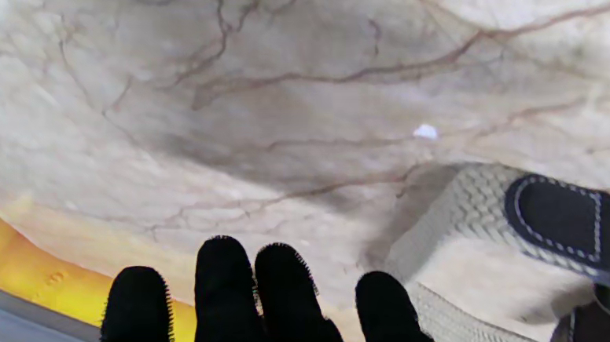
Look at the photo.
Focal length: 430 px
what is the distance from camera to the surface at (501, 164) minus the distance to the surface at (506, 18)

About 1.5 in.

In this picture, how far from the camera is the surface at (505, 181)?

Its depth is about 6.0 in.

In terms of distance from the camera, by what margin does the surface at (41, 220) exceed the surface at (94, 202)?

Something like 3.4 in.

How far is it from the surface at (501, 164) over to the surface at (41, 220)?

I get 16.1 in.

Estimate how far from the lens the surface at (247, 124) is.

Close to 7.3 in.

Is the surface at (398, 91) more distant from the camera than 10 in?

No

Please estimate how far the surface at (94, 202) lies from the surface at (505, 181).

About 11.2 in apart.

